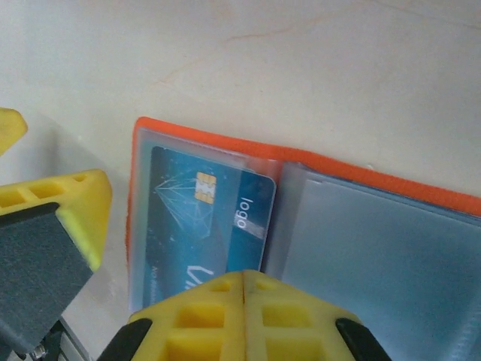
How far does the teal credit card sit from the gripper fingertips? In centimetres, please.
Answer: ~3.8 cm
